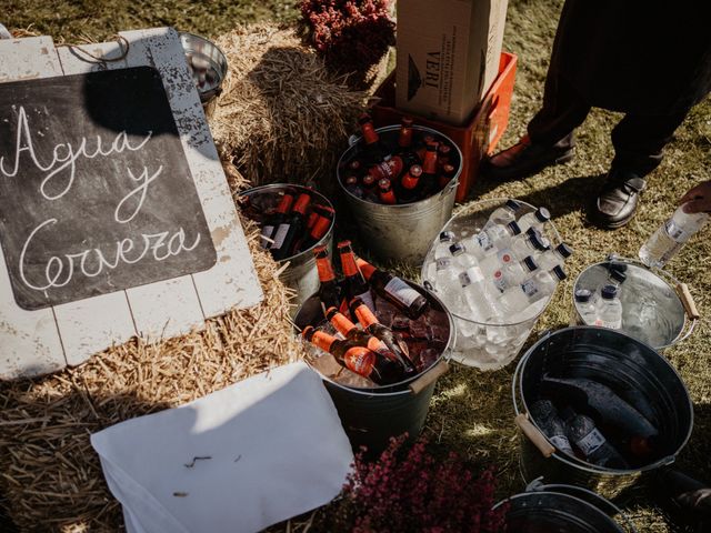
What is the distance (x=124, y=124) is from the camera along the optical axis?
78.8 inches

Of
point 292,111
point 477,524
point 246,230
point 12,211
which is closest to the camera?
point 477,524

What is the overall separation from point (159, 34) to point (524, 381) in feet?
7.27

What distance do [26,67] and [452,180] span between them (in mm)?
2072

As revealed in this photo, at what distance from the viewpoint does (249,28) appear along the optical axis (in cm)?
345

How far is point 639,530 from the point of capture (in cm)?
245

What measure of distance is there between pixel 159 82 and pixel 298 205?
987 mm

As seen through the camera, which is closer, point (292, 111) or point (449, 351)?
point (449, 351)

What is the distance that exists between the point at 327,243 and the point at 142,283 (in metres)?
1.05

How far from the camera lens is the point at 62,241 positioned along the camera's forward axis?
6.22ft

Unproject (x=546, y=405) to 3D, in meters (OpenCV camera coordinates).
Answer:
(0.92, 0.67, 2.42)

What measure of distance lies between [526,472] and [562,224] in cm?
186

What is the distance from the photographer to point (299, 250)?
9.32 ft

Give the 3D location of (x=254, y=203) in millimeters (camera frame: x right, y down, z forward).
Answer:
(-589, -368, 2932)

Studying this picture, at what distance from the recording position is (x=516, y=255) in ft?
9.62

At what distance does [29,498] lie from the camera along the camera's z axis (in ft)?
5.47

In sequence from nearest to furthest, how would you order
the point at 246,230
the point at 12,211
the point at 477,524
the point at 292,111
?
the point at 477,524 → the point at 12,211 → the point at 246,230 → the point at 292,111

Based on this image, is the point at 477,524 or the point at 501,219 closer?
the point at 477,524

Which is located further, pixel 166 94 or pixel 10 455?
pixel 166 94

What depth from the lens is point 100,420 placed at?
1.77 metres

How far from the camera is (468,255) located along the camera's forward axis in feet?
9.62

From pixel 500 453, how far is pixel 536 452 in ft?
1.94

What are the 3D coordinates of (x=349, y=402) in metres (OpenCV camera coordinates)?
(-0.03, 0.57, 2.08)
